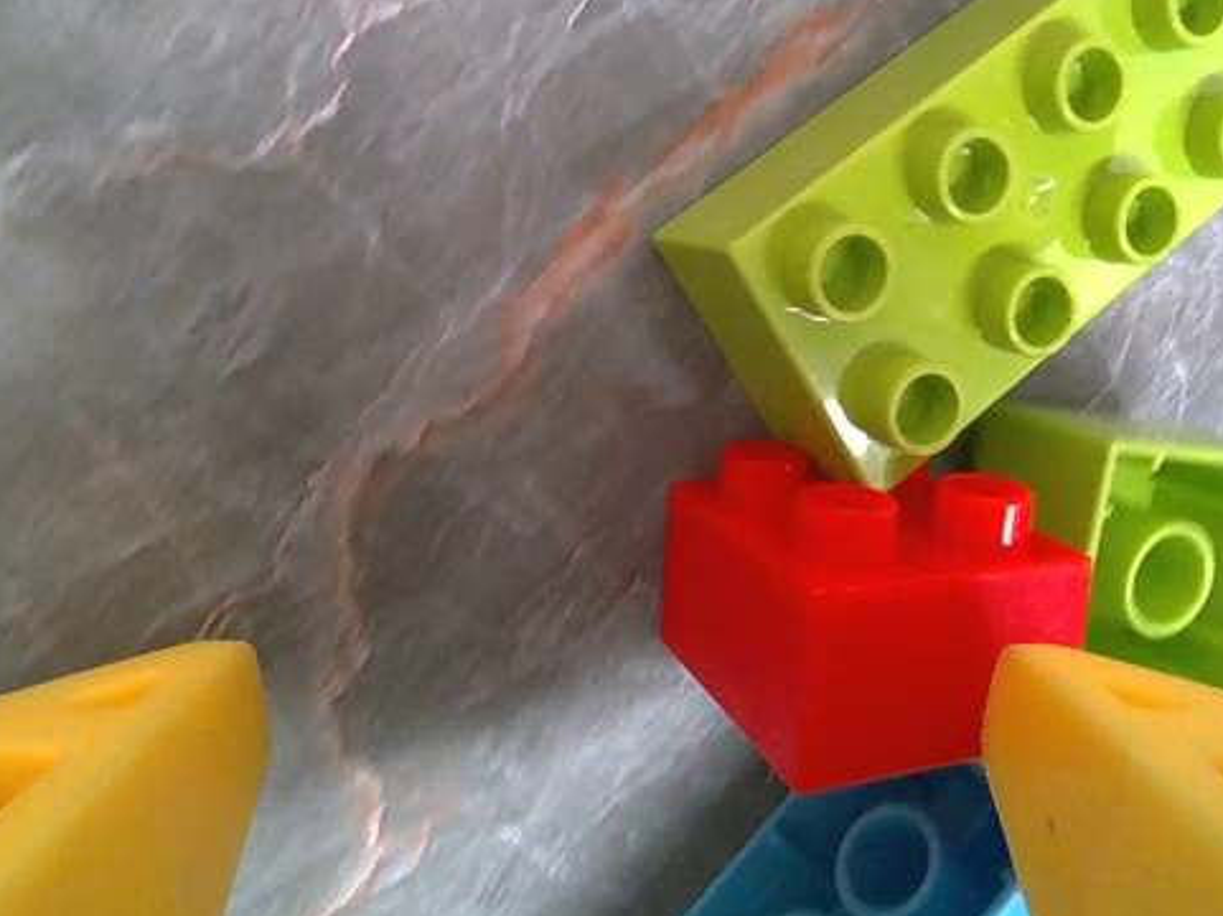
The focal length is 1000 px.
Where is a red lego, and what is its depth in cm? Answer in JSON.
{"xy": [840, 611], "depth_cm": 8.7}
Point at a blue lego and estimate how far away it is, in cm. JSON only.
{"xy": [908, 851], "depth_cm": 10.3}
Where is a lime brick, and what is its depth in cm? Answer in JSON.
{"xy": [947, 222], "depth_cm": 9.9}
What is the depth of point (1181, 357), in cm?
13.8
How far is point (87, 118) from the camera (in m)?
0.089
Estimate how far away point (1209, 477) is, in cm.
11.7
